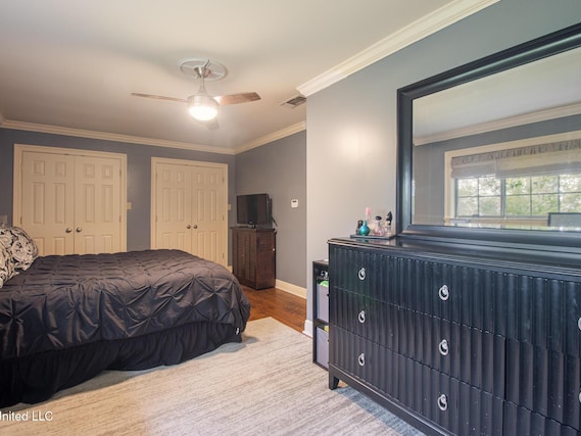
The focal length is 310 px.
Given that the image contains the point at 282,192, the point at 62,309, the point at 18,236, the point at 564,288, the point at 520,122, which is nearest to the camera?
the point at 564,288

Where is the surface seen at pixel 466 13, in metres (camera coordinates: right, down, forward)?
(1.04, -1.21, 1.84)

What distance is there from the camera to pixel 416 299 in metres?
1.57

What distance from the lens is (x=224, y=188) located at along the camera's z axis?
19.6ft

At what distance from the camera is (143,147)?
17.0 feet

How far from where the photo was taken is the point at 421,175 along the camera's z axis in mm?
2070

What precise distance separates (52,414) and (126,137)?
4.12 meters

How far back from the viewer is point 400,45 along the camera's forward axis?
2199 mm

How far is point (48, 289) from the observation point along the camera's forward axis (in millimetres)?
2186

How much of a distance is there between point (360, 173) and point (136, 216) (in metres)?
4.09

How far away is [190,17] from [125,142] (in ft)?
12.1

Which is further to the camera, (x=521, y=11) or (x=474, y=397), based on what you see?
(x=521, y=11)

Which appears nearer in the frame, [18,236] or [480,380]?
[480,380]

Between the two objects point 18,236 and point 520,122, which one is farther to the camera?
point 18,236

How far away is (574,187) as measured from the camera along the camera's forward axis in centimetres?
143

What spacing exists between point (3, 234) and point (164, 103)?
2.00 m

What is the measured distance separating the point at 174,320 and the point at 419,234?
1.96 meters

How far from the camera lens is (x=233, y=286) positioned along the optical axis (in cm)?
280

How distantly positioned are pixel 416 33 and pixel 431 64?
0.81 feet

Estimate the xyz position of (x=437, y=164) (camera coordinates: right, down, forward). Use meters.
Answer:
(0.94, -0.34, 1.99)

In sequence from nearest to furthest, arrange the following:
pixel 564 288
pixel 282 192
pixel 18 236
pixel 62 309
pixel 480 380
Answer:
pixel 564 288, pixel 480 380, pixel 62 309, pixel 18 236, pixel 282 192

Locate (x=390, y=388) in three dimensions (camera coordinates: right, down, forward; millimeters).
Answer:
(561, 957, 1744)

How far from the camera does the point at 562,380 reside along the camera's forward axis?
112 cm
